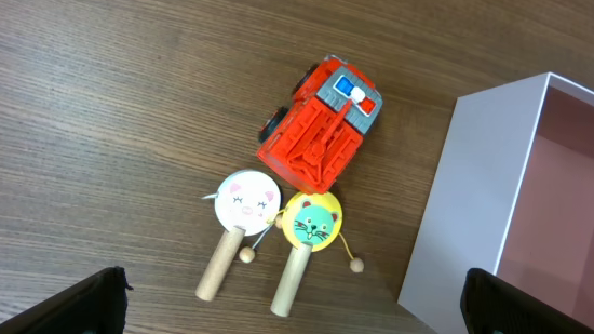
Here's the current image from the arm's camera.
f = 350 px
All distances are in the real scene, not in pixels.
Input: Calculate the distance from point 418,328 to point 434,68.
Output: Around 0.230 m.
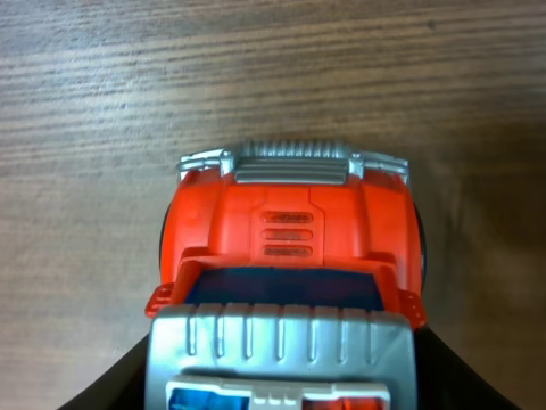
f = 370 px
Input: Calculate the distance from point 97,191 to point 92,161.
Output: Around 0.010 m.
